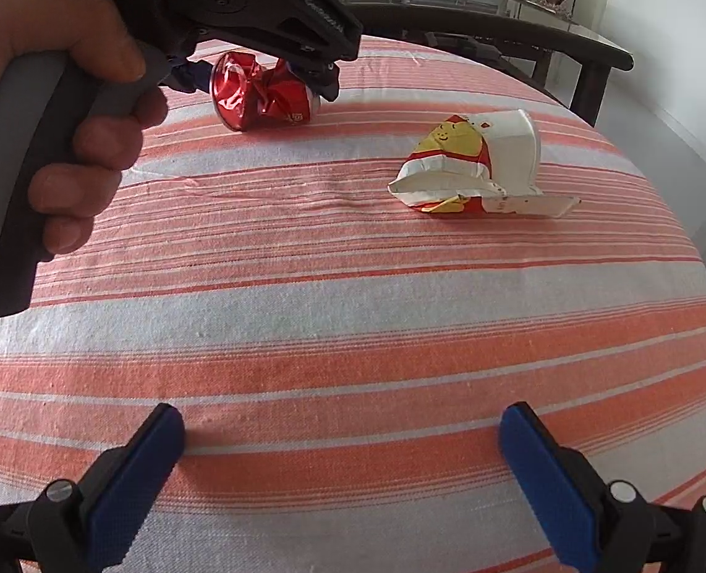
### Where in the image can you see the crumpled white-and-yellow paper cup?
(476, 165)

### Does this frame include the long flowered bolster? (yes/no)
No

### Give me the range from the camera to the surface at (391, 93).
The range from the camera to the surface at (391, 93) is 10.3 inches.

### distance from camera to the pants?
This photo doesn't show any pants.

